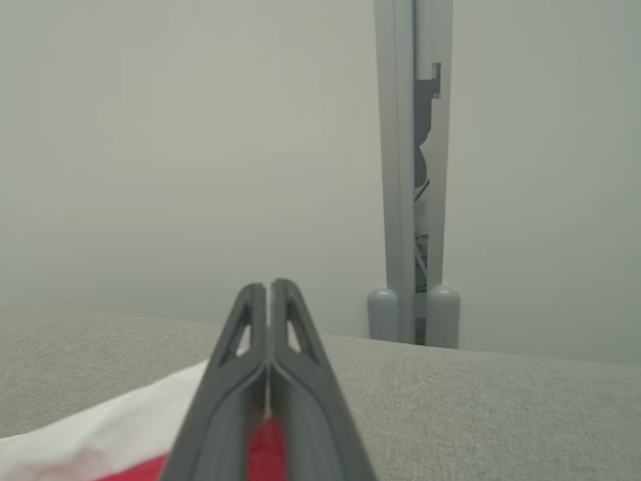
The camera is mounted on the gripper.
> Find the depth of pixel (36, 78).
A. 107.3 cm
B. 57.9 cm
B
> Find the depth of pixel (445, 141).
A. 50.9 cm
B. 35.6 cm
A
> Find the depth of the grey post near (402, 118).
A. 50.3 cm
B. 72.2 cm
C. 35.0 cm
A
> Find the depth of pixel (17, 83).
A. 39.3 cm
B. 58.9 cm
B
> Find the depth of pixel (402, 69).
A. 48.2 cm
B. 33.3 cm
A
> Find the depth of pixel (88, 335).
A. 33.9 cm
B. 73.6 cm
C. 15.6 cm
A
